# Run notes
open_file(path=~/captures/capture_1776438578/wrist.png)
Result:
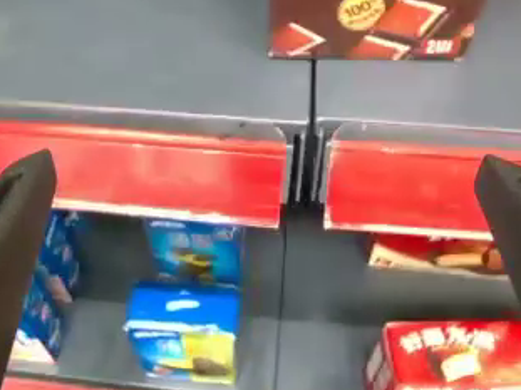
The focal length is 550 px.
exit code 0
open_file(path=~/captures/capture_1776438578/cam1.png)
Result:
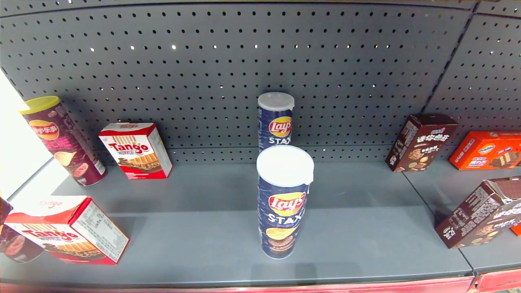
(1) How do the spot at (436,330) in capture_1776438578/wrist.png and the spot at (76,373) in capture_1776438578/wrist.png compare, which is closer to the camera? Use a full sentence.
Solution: In the comparison between the spot at (436,330) in capture_1776438578/wrist.png and the spot at (76,373) in capture_1776438578/wrist.png, the closer to the camera is the spot at (436,330) in capture_1776438578/wrist.png.
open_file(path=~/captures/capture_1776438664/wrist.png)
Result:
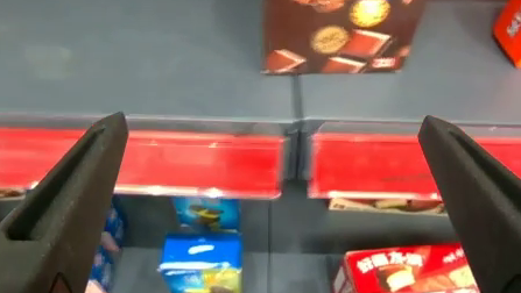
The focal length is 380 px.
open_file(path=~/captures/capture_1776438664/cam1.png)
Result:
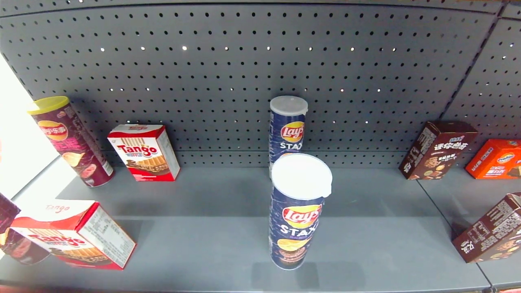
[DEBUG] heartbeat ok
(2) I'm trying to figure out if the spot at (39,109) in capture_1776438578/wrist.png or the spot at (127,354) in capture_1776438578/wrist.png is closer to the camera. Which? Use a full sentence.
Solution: Comparing how far the spot at (39,109) in capture_1776438578/wrist.png and the spot at (127,354) in capture_1776438578/wrist.png are from the camera, the nearer is the spot at (39,109) in capture_1776438578/wrist.png.
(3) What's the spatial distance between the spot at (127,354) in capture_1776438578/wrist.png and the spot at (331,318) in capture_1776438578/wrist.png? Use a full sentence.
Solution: Going straight from the spot at (127,354) in capture_1776438578/wrist.png to the spot at (331,318) in capture_1776438578/wrist.png covers 223 millimeters.
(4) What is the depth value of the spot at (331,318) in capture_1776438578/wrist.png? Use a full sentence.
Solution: The depth of the spot at (331,318) in capture_1776438578/wrist.png is 610 millimeters.
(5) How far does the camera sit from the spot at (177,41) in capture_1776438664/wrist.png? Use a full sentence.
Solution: Judging by eye, the spot at (177,41) in capture_1776438664/wrist.png is 272 millimeters from the camera.
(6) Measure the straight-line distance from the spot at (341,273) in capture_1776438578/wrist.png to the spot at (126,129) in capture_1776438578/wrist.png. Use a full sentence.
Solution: The actual distance between the spot at (341,273) in capture_1776438578/wrist.png and the spot at (126,129) in capture_1776438578/wrist.png is close to 444 millimeters.
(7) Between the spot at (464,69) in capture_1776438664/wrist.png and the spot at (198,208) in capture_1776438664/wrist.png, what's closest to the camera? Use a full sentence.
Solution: Comparing the spot at (464,69) in capture_1776438664/wrist.png and the spot at (198,208) in capture_1776438664/wrist.png, the smaller distance from the camera belongs to the spot at (464,69) in capture_1776438664/wrist.png.
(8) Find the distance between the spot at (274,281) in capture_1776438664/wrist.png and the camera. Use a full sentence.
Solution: In camera coordinates, the spot at (274,281) in capture_1776438664/wrist.png has a depth of 569 millimeters.
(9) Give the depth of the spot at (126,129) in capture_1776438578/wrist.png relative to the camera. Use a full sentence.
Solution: The camera sees the spot at (126,129) in capture_1776438578/wrist.png at a depth of 240 millimeters.
